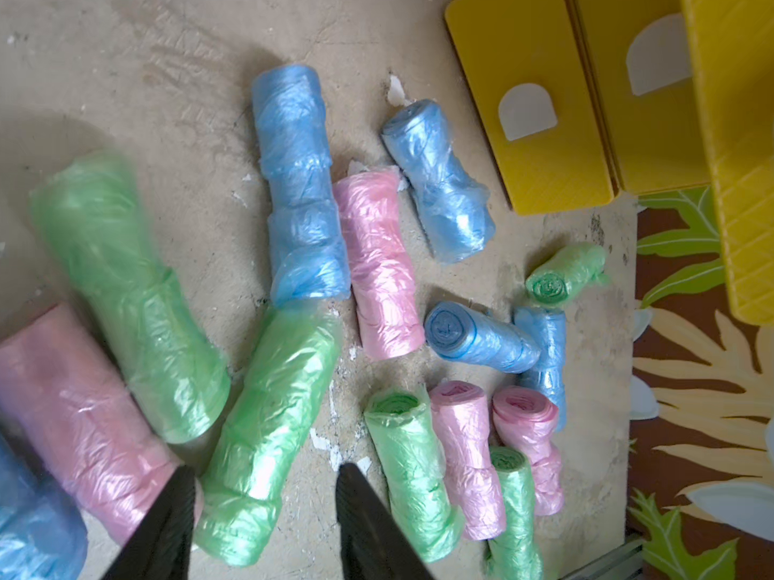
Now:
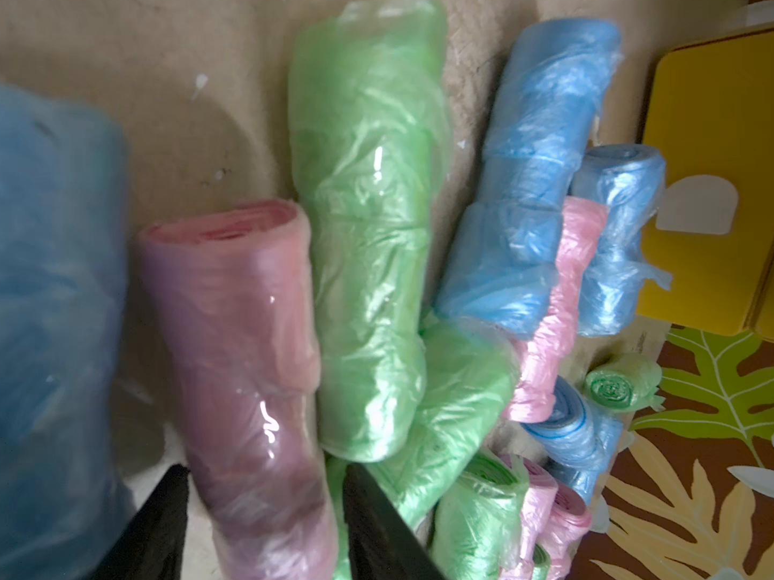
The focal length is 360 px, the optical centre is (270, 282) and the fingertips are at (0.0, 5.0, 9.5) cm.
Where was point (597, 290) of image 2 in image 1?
[448, 220]
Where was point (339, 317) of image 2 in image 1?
[124, 351]
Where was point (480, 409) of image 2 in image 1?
[298, 364]
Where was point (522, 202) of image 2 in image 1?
[290, 205]
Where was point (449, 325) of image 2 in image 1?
[274, 310]
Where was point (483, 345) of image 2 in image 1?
[296, 316]
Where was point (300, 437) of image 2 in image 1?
[126, 430]
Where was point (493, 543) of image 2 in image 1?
[418, 463]
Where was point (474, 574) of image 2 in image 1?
[418, 495]
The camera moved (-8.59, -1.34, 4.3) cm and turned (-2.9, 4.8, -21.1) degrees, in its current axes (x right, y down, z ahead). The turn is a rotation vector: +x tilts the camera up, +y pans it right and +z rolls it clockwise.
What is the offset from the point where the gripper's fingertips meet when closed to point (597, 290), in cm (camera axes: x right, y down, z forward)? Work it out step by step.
In image 1: (448, 220)
Lens distortion: small
With the camera's turn undone = (448, 220) rotated by (2.9, -4.8, 21.1) degrees = (426, 265)
Shift in x = 426 - 597 = -171 px
Pixels from centre = 426 - 270 = 156 px
Depth = (focal length * move right - pixels from centre * move ahead) / shift = (360 * (-8.59) - 156 * 4.3) / (-171) = (-3092.4 - 670.8) / (-171) = -3763.2 / (-171) = 22.0 cm
Right of the camera = (x - centre x) * depth / focal length = (597 - 270) * 22.0 / 360 = 20.0 cm
Down from the camera = (y - centre y) * depth / focal length = (290 - 282) * 22.0 / 360 = 0.5 cm
From the fingertips = (right, down, depth) - fingertips = (20.0, 0.5, 22.0) - (0.0, 5.0, 9.5) = (20.0, -4.5, 12.5) cm
Between the fingers? no
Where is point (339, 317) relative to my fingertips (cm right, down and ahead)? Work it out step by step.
In image 1: (124, 351)
Lens distortion: small
With the camera's turn undone = (124, 351) rotated by (2.9, -4.8, 21.1) degrees = (76, 270)
Shift in x = 76 - 339 = -263 px
Pixels from centre = 76 - 270 = -194 px
Depth = (focal length * move right - pixels from centre * move ahead) / shift = (360 * (-8.59) - (-194) * 4.3) / (-263) = (-3092.4 - (-834.2)) / (-263) = -2258.2 / (-263) = 8.6 cm
Right of the camera = (x - centre x) * depth / focal length = (339 - 270) * 8.6 / 360 = 1.6 cm
Down from the camera = (y - centre y) * depth / focal length = (317 - 282) * 8.6 / 360 = 0.8 cm
From the fingertips = (right, down, depth) - fingertips = (1.6, 0.8, 8.6) - (0.0, 5.0, 9.5) = (1.6, -4.2, -0.9) cm
Between the fingers? no
